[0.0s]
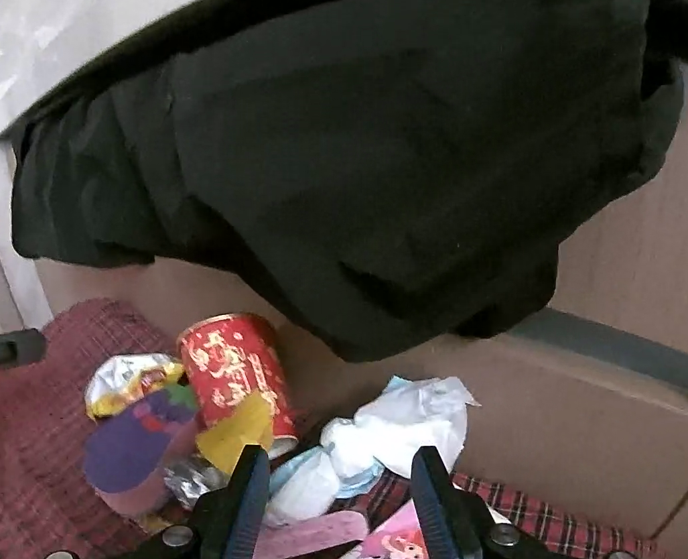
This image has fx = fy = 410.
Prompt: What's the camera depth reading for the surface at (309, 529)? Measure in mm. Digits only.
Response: 184

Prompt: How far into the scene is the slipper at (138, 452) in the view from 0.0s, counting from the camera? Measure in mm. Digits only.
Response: 221

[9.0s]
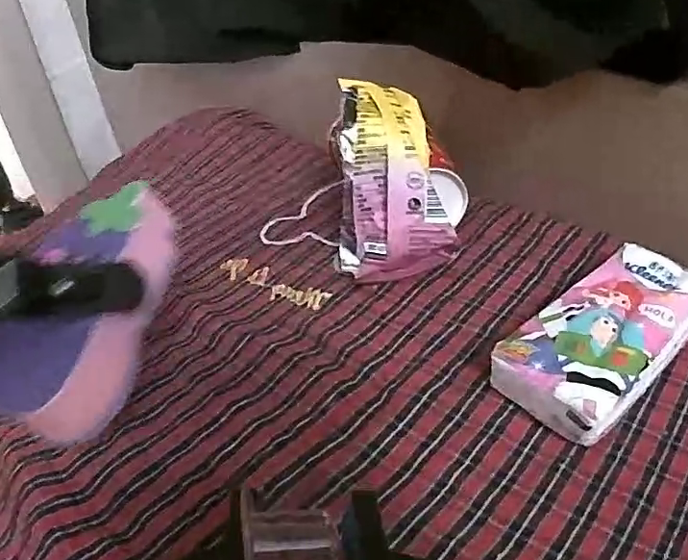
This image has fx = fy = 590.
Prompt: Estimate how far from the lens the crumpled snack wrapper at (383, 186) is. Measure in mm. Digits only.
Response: 287

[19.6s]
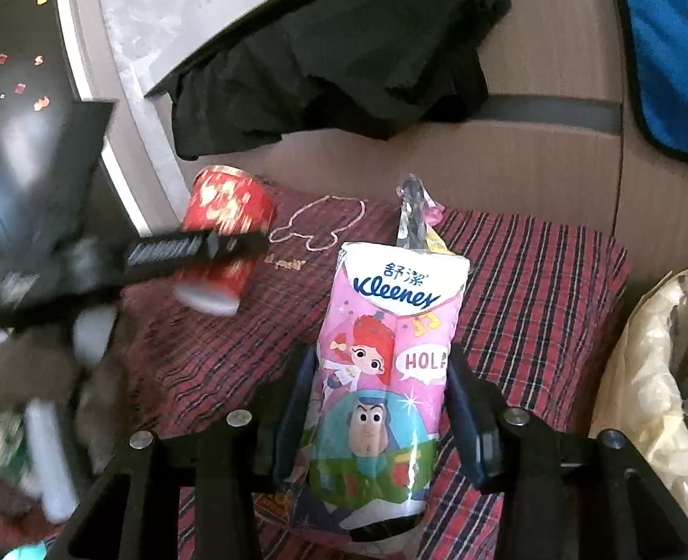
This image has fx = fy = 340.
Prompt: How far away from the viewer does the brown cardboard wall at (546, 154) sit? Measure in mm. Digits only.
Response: 248

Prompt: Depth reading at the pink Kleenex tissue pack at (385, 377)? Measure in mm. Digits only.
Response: 101

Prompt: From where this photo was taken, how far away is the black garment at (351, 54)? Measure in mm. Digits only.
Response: 264

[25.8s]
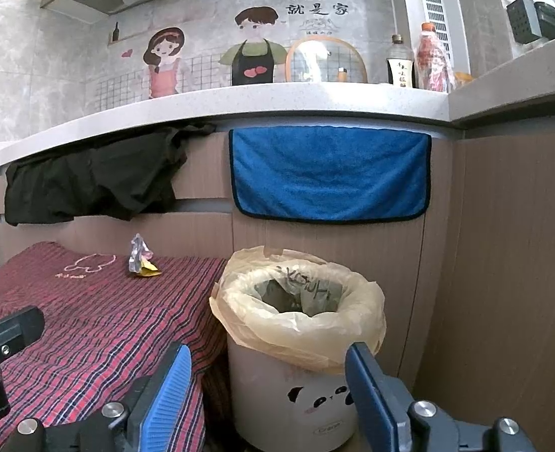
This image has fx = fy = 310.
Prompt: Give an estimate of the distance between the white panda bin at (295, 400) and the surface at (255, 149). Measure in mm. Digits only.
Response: 421

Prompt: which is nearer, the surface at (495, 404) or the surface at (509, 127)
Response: surface at (495, 404)

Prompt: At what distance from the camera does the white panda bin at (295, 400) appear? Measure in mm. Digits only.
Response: 372

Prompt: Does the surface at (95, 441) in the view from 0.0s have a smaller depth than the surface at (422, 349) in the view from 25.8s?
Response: Yes

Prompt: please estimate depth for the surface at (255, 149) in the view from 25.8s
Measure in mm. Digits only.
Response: 553

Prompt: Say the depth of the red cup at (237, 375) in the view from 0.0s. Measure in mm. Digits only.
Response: 235

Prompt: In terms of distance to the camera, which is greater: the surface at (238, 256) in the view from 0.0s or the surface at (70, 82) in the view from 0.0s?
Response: surface at (70, 82) in the view from 0.0s

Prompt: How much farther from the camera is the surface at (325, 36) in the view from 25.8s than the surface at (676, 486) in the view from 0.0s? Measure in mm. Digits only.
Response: 847

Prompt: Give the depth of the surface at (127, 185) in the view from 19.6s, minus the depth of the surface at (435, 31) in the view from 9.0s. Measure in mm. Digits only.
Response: 524

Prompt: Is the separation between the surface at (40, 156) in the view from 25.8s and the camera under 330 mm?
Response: No

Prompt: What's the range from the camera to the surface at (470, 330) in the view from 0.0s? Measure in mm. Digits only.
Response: 197

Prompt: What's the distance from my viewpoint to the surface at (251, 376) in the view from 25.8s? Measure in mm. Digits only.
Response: 385

